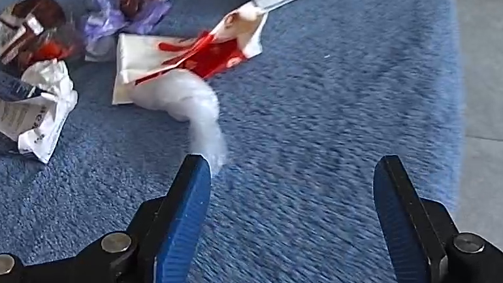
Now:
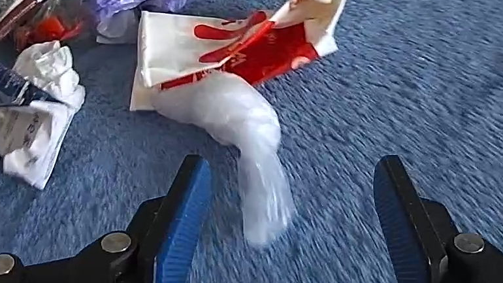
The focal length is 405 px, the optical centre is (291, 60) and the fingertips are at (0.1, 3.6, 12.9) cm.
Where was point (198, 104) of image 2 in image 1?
[160, 90]
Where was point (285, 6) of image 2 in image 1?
[221, 24]
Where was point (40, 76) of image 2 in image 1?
[44, 82]
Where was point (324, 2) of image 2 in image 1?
[250, 20]
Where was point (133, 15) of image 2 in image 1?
[113, 38]
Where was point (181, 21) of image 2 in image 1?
[148, 40]
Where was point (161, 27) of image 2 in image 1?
[134, 44]
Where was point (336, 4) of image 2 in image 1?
[259, 20]
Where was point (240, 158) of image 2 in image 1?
[190, 126]
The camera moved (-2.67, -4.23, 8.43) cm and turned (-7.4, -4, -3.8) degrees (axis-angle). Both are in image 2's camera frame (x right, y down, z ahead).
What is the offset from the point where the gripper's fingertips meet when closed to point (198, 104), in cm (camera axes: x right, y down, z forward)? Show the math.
Match in image 1: (160, 90)
Lens distortion: small
Corrected for the turn = (160, 90) rotated by (7.4, 4, 3.8) degrees = (191, 30)
Disparity in y = 30 - 104 = -74 px
Pixels from centre = 30 - 60 = -30 px
Depth = (focal length * move down - pixels from centre * move ahead) / disparity = (405 * (-4.23) - (-30) * 8.43) / (-74) = (-1713.15 - (-252.9)) / (-74) = -1460.25 / (-74) = 19.7 cm
Right of the camera = (x - centre x) * depth / focal length = (198 - 291) * 19.7 / 405 = -4.5 cm
Down from the camera = (y - centre y) * depth / focal length = (104 - 60) * 19.7 / 405 = 2.1 cm
Offset = (right, down, depth) - fingertips = (-4.5, 2.1, 19.7) - (0.1, 3.6, 12.9) = (-4.6, -1.5, 6.8) cm
Would the fingertips close on that exact spot? no
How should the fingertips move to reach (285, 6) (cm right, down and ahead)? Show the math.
Match in image 1: (221, 24)
Lens distortion: small
Corrected for the turn = (221, 24) rotated by (7.4, 4, 3.8) degrees = (253, -33)
Disparity in y = -33 - 6 = -39 px
Pixels from centre = -33 - 60 = -93 px
Depth = (focal length * move down - pixels from centre * move ahead) / disparity = (405 * (-4.23) - (-93) * 8.43) / (-39) = (-1713.15 - (-783.99)) / (-39) = -929.16 / (-39) = 23.8 cm
Right of the camera = (x - centre x) * depth / focal length = (285 - 291) * 23.8 / 405 = -0.4 cm
Down from the camera = (y - centre y) * depth / focal length = (6 - 60) * 23.8 / 405 = -3.2 cm
Offset = (right, down, depth) - fingertips = (-0.4, -3.2, 23.8) - (0.1, 3.6, 12.9) = (-0.5, -6.8, 10.9) cm
Would the fingertips close on that exact spot? no
